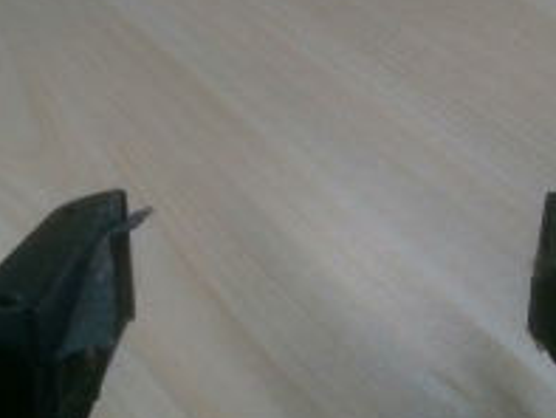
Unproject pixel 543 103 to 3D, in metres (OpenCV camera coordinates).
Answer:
(0.068, -0.027, 0.156)

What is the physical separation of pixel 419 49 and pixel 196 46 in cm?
6.6

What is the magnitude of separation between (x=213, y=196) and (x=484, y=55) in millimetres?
83

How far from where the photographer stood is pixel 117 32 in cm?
19.2

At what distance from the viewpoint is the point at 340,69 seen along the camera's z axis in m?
0.171

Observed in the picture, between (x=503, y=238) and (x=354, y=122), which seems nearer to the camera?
(x=503, y=238)

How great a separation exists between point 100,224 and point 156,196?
0.242 ft

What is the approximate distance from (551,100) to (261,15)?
0.285ft

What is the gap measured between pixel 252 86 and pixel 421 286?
0.074 metres

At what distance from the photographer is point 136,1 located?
0.647ft

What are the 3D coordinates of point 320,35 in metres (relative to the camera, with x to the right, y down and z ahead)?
(0.012, -0.051, 0.179)

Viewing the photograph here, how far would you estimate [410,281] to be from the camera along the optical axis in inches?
5.47

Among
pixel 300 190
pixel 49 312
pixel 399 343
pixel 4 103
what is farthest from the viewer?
pixel 4 103

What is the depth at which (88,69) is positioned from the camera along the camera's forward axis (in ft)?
0.610

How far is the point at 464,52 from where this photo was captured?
168 mm

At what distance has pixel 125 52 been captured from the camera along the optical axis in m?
0.187

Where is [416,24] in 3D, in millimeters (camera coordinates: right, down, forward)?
(40, -53, 175)

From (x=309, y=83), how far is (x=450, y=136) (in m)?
0.042

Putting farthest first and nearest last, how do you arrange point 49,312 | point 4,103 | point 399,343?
point 4,103 → point 399,343 → point 49,312

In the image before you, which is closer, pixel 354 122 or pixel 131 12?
pixel 354 122

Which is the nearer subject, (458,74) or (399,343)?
(399,343)

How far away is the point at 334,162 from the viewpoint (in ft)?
0.514

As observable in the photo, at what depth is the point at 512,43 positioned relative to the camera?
167mm
